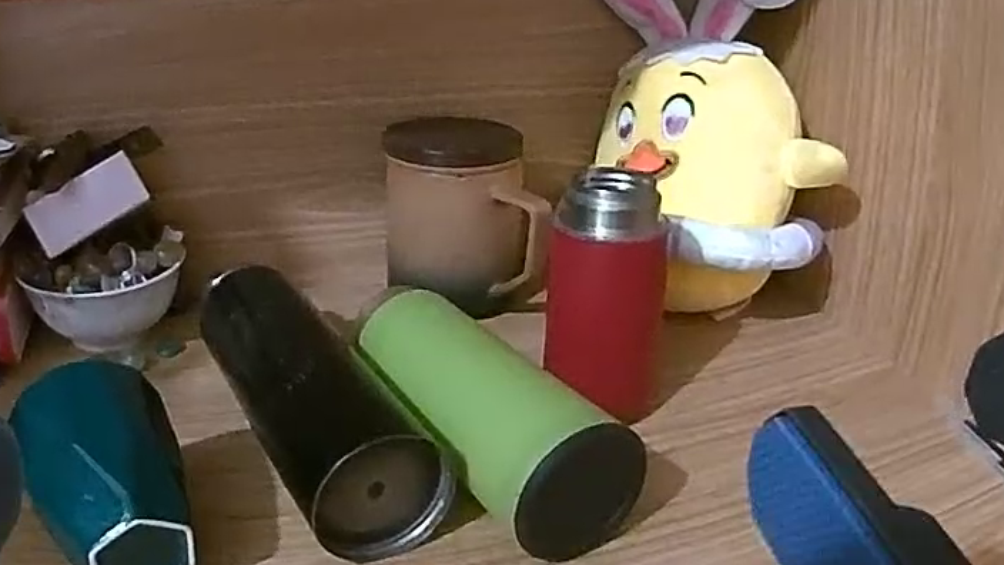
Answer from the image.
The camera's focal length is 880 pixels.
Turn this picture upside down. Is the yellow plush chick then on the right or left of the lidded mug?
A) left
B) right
A) left
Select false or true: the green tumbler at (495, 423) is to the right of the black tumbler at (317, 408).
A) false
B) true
B) true
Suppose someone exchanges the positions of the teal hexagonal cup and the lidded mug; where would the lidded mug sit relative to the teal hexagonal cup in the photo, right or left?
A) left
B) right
A) left
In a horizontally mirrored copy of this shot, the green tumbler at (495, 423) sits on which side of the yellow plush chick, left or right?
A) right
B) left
A) right
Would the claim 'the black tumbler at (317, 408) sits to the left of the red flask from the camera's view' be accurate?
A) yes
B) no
A) yes
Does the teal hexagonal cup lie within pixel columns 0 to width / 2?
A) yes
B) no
A) yes
